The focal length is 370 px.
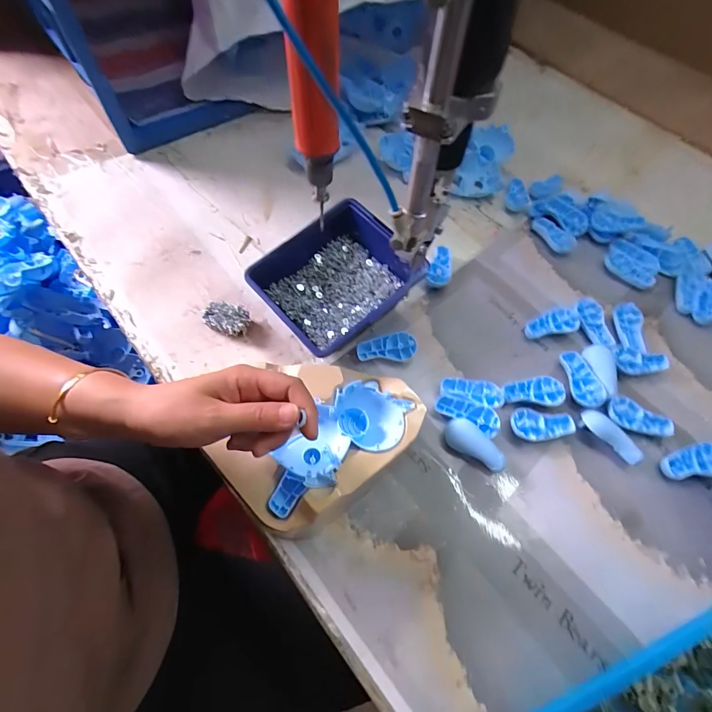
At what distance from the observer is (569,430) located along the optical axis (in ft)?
1.317

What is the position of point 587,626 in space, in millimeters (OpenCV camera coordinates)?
(207, 241, 328)

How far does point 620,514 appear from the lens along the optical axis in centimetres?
37.4

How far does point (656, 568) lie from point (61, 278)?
107.5 centimetres

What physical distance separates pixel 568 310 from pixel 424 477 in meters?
0.281

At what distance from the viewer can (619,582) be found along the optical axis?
34.2 centimetres

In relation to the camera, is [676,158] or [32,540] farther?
[676,158]

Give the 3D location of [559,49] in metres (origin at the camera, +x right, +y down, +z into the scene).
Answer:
(0.436, -0.658, 0.789)

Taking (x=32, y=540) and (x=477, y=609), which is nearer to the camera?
(x=32, y=540)

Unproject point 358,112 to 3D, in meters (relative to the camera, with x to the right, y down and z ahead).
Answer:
(0.005, -0.412, 0.622)

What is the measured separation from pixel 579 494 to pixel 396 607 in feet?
0.715

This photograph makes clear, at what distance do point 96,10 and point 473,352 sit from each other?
809mm

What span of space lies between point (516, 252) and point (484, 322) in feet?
0.458

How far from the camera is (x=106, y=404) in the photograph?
264mm

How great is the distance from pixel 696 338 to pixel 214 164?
0.742 m

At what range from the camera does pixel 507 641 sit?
32.1 centimetres

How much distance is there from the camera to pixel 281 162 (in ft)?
1.982

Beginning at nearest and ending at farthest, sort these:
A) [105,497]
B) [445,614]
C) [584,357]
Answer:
[445,614], [105,497], [584,357]

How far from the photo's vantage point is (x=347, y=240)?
0.474m

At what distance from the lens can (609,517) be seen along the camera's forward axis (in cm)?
37.1

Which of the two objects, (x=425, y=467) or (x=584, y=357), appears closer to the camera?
(x=425, y=467)

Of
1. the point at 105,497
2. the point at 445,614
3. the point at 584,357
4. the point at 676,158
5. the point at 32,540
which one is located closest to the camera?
the point at 32,540

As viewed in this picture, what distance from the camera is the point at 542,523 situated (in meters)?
0.367
